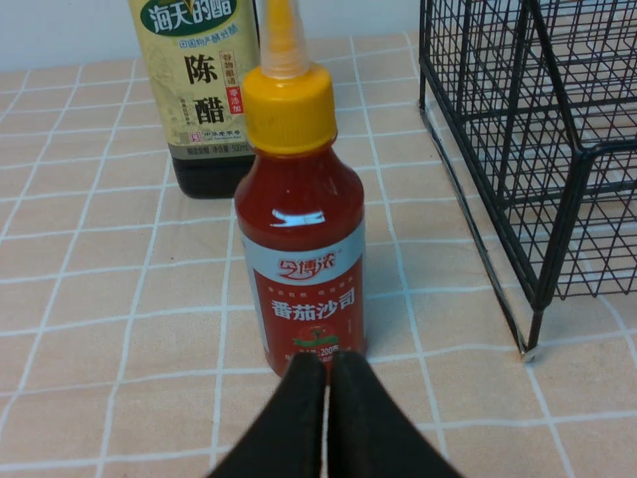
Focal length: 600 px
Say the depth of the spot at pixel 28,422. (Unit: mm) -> Depth: 262 millimetres.
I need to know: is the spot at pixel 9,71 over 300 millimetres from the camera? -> yes
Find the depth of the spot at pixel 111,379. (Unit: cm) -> Estimated at 27.7 centimetres.
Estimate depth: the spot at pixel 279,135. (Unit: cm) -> It's 18.3 centimetres away.
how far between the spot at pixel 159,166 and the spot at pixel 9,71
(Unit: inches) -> My estimate is 9.2 inches.
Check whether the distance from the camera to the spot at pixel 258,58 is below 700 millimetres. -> yes
